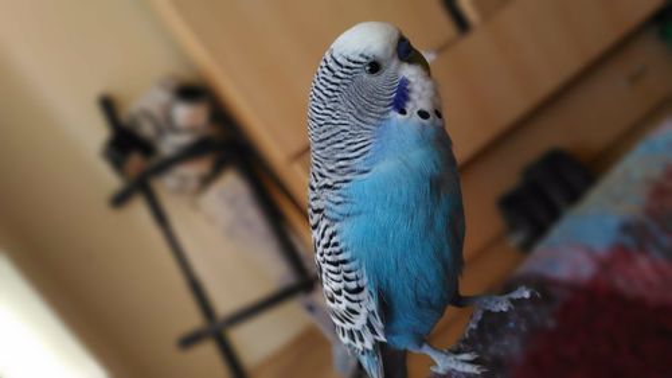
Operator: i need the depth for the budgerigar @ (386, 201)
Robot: approx. 12.9 inches
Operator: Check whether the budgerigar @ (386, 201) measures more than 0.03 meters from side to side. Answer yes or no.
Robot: yes
